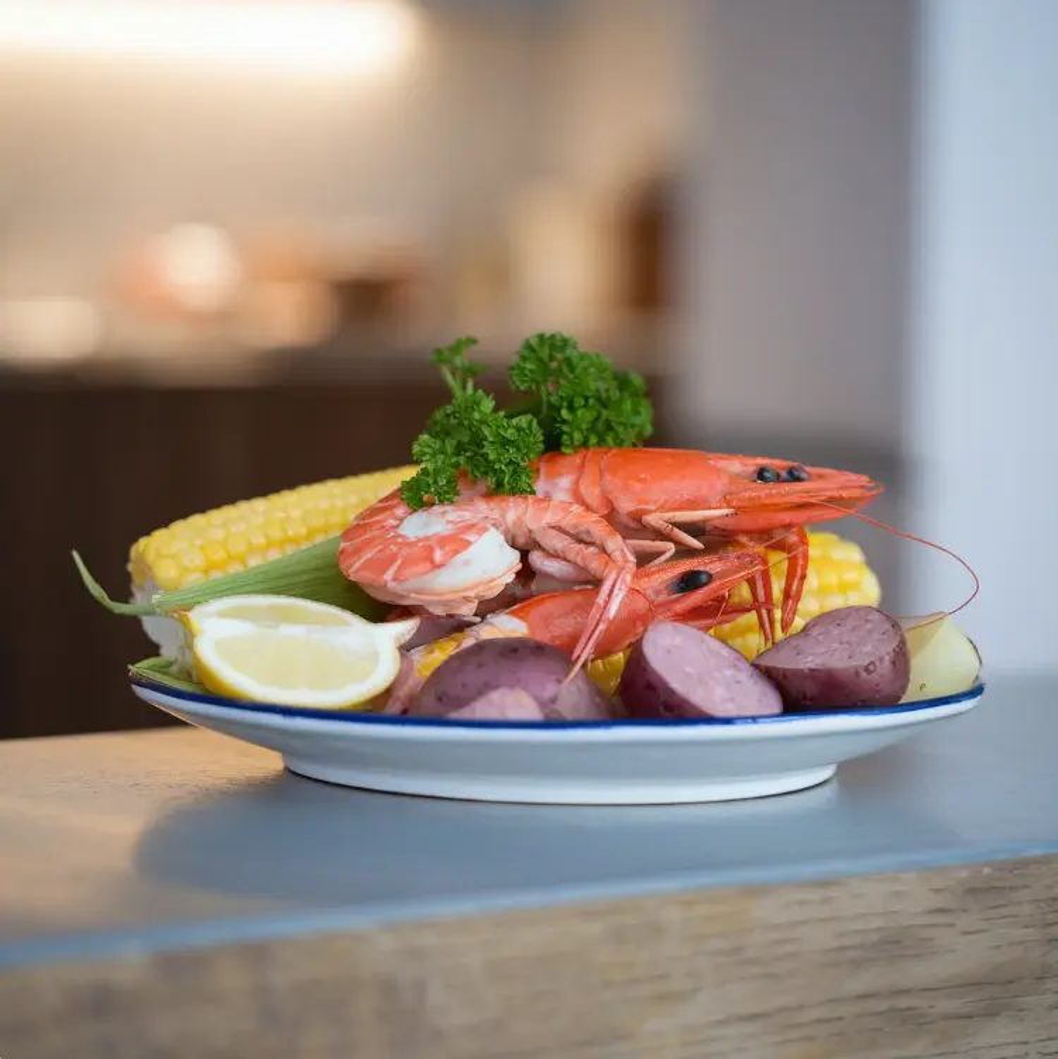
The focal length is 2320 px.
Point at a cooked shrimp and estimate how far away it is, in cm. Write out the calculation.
Position in the image: (485, 554)
Endpoints: (339, 546), (635, 563)
Apparent size = √((635 − 339)² + (563 − 546)²) = 296 px
Physical size ≈ 8.8 cm
Depth = focal length × physical size / apparent size = 2320 × 8.8 / 296 = 69.0 cm
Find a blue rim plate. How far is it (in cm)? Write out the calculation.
Position in the image: (629, 722)
Endpoints: (136, 680), (975, 694)
Apparent size = √((975 − 136)² + (694 − 680)²) = 839 px
Physical size ≈ 22.5 cm
Depth = focal length × physical size / apparent size = 2320 × 22.5 / 839 = 62.2 cm
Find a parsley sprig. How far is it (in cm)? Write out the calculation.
Position in the image: (528, 427)
Endpoints: (412, 456), (641, 377)
Apparent size = √((641 − 412)² + (456 − 377)²) = 242 px
Physical size ≈ 7.8 cm
Depth = focal length × physical size / apparent size = 2320 × 7.8 / 242 = 74.8 cm
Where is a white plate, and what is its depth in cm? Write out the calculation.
Position in the image: (562, 752)
Endpoints: (138, 695), (964, 709)
Apparent size = √((964 − 138)² + (709 − 695)²) = 826 px
Physical size ≈ 21.7 cm
Depth = focal length × physical size / apparent size = 2320 × 21.7 / 826 = 60.9 cm
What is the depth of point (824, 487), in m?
0.762
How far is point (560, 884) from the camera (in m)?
0.550
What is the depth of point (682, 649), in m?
0.630
